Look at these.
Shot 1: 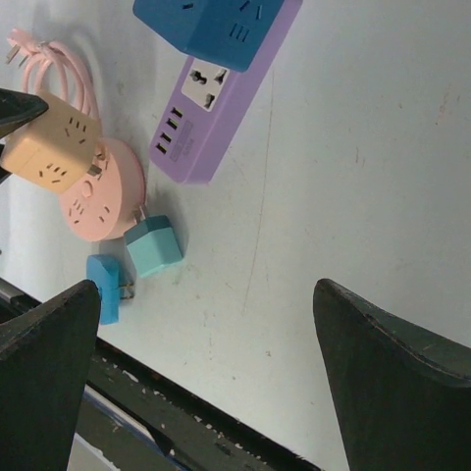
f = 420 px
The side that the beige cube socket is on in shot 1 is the left.
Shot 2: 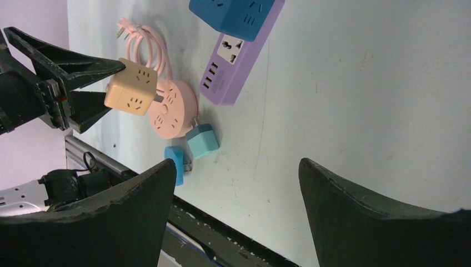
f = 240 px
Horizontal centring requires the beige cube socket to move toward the right.
